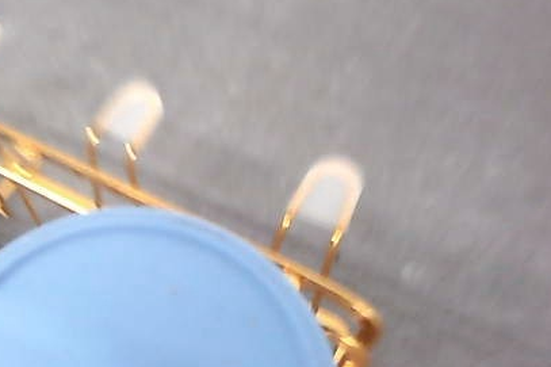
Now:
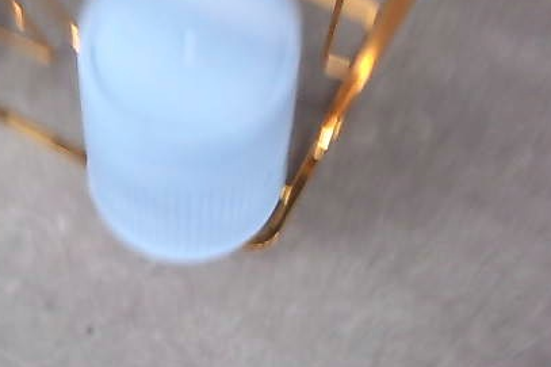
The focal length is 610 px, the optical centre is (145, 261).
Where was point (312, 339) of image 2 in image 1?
out of view
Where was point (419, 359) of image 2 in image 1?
out of view
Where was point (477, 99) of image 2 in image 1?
out of view
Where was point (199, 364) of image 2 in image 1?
out of view
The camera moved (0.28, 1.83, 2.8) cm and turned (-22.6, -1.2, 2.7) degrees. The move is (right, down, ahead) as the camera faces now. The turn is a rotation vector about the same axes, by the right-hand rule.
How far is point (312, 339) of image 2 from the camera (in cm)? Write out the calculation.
In image 1: out of view, so can't triangulate
Depth ≈ 28.5 cm
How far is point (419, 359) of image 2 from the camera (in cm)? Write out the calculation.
In image 1: out of view, so can't triangulate
Depth ≈ 27.8 cm
